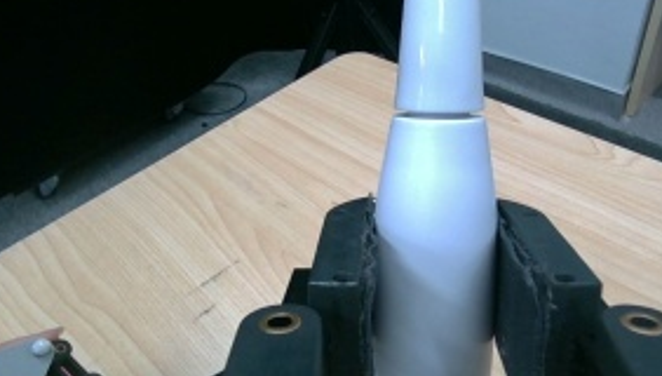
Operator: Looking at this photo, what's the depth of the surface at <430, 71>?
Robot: approximately 0.082 metres
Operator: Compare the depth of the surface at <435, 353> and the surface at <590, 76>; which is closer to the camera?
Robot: the surface at <435, 353>
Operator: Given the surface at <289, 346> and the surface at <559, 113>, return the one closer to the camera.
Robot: the surface at <289, 346>
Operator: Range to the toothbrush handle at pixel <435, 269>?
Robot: approximately 0.085 metres
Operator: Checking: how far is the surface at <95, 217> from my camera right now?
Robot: approximately 0.412 metres
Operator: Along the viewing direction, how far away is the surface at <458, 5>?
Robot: approximately 0.080 metres
